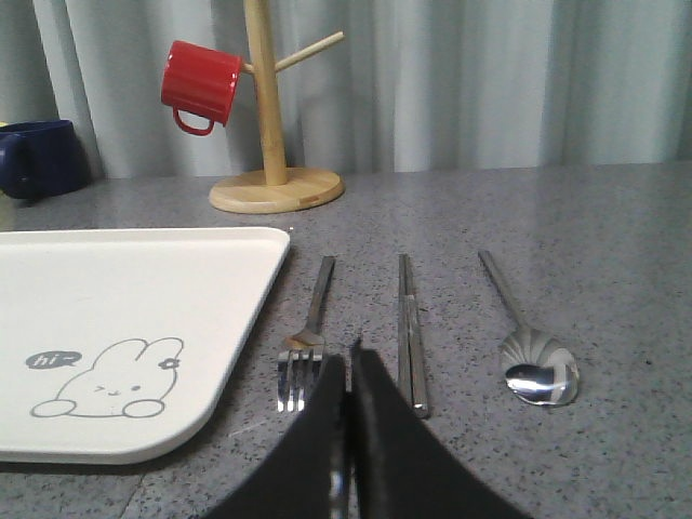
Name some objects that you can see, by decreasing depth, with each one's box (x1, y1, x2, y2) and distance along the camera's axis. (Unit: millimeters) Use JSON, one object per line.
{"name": "dark blue mug", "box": [0, 120, 91, 200], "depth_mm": 612}
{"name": "wooden mug rack", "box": [210, 0, 344, 214], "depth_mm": 579}
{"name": "red mug", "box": [161, 40, 242, 135], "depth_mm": 511}
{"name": "white tray", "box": [0, 227, 289, 464], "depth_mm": 320}
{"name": "spoon", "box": [479, 251, 580, 405], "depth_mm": 271}
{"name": "fork", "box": [277, 256, 335, 412], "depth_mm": 267}

